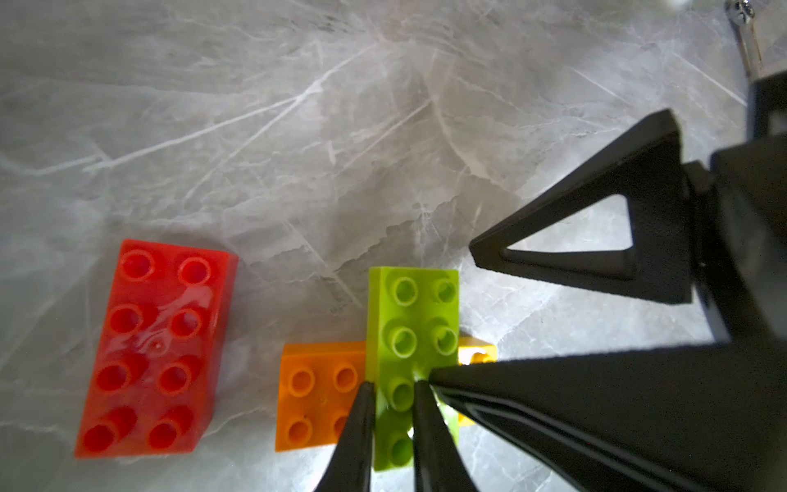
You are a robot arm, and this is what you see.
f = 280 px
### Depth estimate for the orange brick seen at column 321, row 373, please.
~0.105 meters.

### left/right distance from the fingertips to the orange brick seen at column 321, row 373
Left by 0.027 meters.

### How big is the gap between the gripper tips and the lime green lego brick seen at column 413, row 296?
~0.034 meters.

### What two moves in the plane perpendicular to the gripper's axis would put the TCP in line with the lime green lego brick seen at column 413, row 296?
Right by 0.008 meters, up by 0.029 meters.

